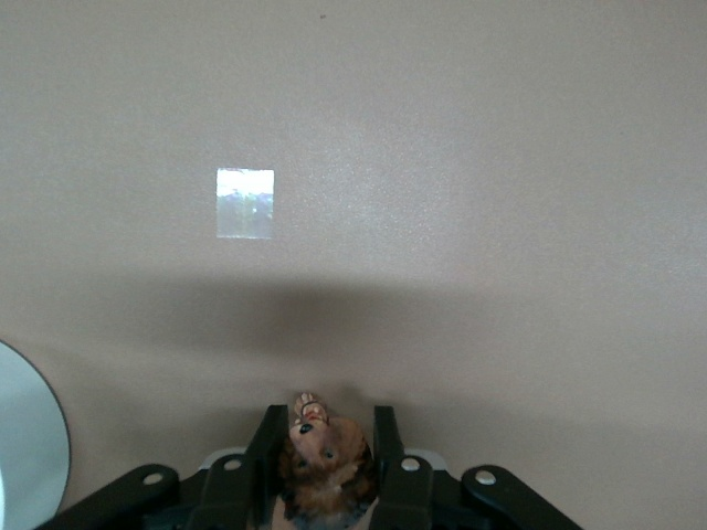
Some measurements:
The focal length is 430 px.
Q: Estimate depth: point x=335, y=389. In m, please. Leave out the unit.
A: 0.189
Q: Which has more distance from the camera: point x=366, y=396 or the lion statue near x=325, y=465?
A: point x=366, y=396
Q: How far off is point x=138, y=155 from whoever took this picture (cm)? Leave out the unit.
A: 17.9
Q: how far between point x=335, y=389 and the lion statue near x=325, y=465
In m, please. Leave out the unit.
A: 0.065
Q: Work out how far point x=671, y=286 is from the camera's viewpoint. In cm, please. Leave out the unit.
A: 19.8
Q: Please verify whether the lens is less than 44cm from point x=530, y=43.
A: Yes
